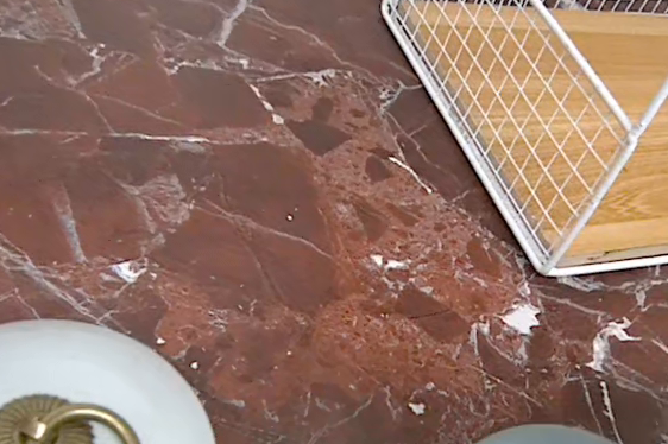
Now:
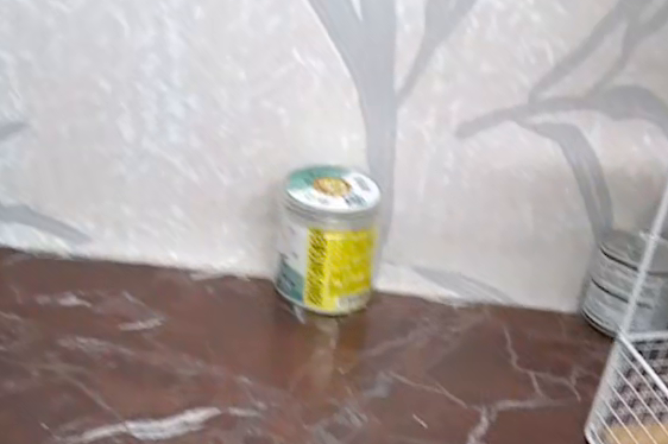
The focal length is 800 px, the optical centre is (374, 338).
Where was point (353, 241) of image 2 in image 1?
out of view
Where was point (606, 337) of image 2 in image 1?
out of view
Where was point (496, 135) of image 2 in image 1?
out of view
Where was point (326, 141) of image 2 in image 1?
out of view
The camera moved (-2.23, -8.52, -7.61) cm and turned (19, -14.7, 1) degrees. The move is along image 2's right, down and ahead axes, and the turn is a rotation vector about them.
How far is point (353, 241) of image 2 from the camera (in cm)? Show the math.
Match in image 1: out of view, so can't triangulate
Depth ~ 61.6 cm
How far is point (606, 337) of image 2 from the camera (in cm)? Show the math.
Match in image 1: out of view, so can't triangulate
Depth ~ 67.4 cm
